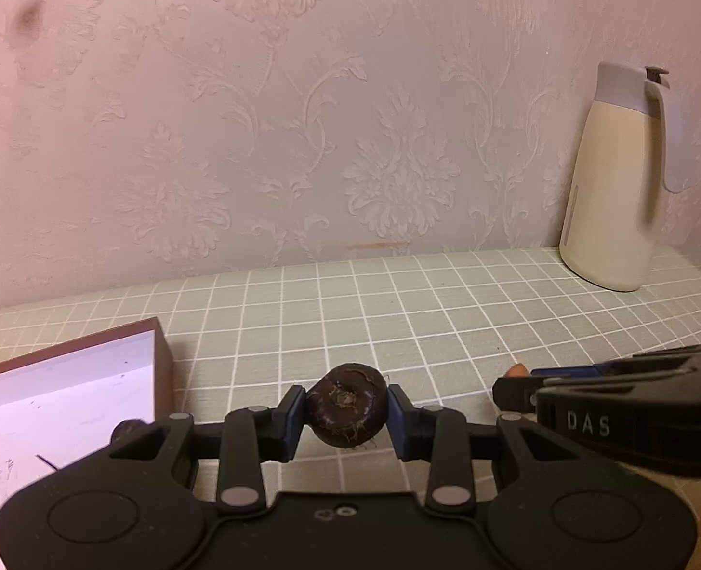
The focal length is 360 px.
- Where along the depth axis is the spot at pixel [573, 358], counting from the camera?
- About 26.4 centimetres.
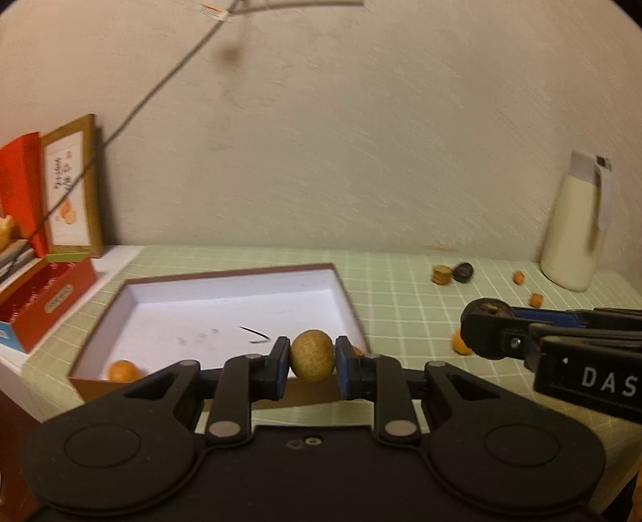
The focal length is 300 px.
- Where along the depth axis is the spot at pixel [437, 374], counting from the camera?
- About 8.8 centimetres.
